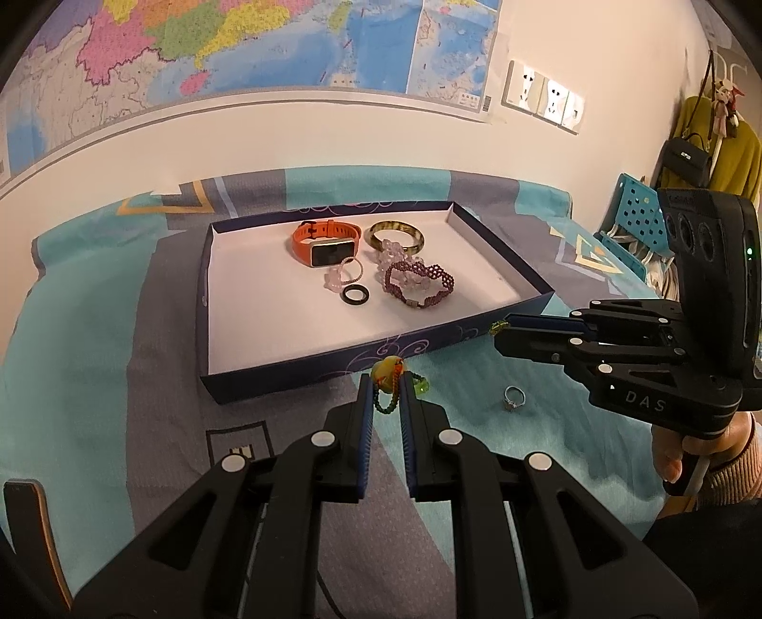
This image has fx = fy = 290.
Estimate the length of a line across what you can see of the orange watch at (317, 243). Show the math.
True size ≈ 6.2 cm
Opposite edges: (292, 245), (359, 241)
Size in the image = sqrt((359 - 292)^2 + (245 - 241)^2) = 67 px
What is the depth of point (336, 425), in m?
0.090
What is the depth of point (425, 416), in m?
0.090
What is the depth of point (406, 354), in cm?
20.1
